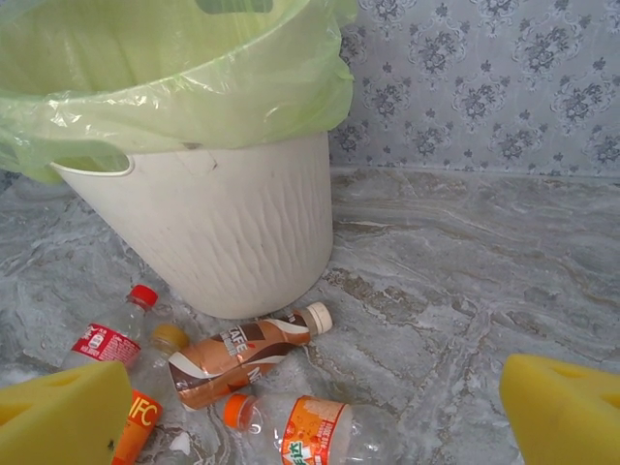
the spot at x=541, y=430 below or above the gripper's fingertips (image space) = below
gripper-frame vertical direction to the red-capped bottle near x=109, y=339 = down
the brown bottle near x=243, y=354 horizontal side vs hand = left
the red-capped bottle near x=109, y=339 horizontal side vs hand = left
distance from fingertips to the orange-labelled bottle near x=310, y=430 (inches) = 10
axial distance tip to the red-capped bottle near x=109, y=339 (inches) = 9
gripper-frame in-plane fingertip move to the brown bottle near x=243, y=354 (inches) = left: 3, down: 7
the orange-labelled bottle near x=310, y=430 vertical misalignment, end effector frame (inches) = down: 8
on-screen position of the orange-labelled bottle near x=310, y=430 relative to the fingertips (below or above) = below
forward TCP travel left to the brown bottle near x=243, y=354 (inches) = 8
